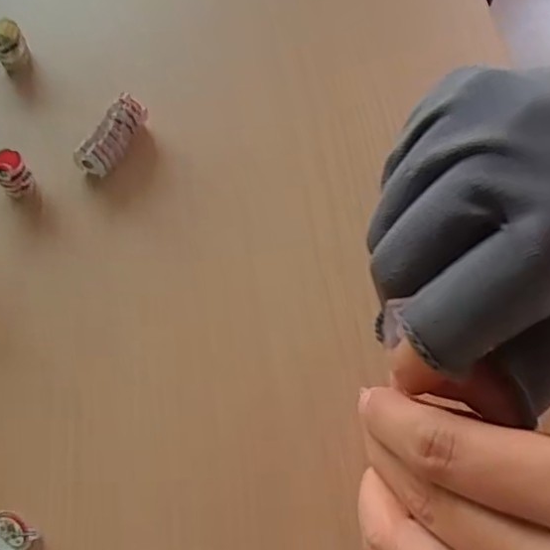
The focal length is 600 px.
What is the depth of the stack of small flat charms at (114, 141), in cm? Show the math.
Opposite edges: (138, 101), (83, 173)
Actual span ≈ 3.7 cm
Span in pixels = sqrt((138 - 83)^2 + (173 - 101)^2) = 91 px
Distance from the camera = focal length * actual span / span in pixels = 600 * 3.7 / 91 = 24.4 cm
